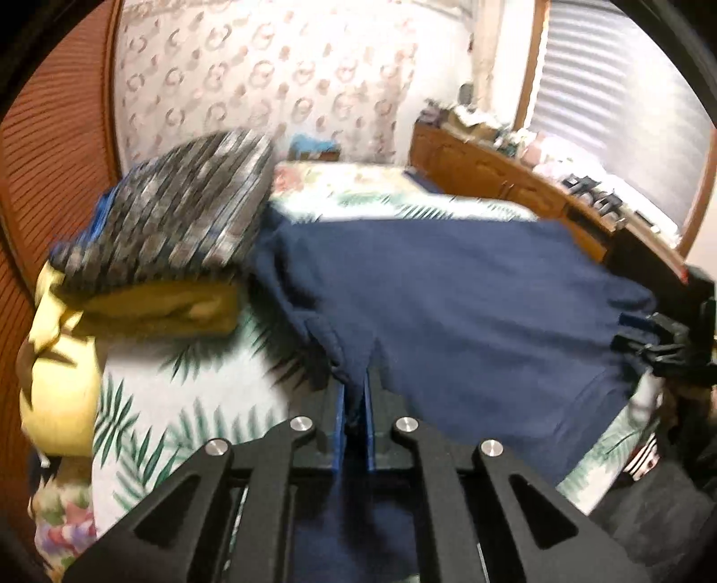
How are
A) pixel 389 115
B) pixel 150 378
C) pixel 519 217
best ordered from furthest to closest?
pixel 389 115
pixel 519 217
pixel 150 378

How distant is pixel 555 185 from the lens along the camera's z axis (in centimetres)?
107.1

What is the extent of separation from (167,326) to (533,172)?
1681mm

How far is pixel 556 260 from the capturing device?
0.335 metres

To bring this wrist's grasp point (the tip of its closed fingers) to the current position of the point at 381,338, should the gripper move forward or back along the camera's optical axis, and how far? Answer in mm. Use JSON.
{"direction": "forward", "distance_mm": 57}

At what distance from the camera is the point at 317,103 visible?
5.417 ft

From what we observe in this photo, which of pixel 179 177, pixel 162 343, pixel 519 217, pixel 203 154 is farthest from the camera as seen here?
pixel 519 217

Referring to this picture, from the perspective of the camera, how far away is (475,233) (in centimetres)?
34.3

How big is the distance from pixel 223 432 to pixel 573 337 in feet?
1.053

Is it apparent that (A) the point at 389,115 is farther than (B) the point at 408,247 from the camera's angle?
Yes

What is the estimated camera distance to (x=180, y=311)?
155 mm

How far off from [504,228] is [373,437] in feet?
1.316

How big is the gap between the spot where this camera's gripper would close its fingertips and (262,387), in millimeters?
71

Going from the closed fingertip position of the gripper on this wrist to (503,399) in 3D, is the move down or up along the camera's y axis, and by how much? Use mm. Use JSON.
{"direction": "down", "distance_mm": 36}

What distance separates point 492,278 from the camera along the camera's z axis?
27.2 cm

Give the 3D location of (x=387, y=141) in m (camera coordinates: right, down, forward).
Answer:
(0.261, -1.305, 2.018)

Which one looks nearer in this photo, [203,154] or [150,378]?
[150,378]

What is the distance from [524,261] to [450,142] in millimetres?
1818

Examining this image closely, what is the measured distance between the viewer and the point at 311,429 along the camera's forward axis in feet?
0.252

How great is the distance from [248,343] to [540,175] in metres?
1.644

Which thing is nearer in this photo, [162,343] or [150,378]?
[150,378]

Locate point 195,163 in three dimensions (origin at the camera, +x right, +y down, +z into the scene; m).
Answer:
(-0.174, -0.146, 0.235)

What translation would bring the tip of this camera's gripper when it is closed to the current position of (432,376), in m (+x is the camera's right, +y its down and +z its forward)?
(0.051, 0.017, 0.044)

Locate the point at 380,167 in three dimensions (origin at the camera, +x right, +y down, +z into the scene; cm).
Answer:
(14.0, -75.9, 146.6)

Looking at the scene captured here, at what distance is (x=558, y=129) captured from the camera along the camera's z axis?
123.2 centimetres

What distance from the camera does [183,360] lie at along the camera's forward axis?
164mm

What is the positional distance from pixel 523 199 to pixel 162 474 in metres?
1.691
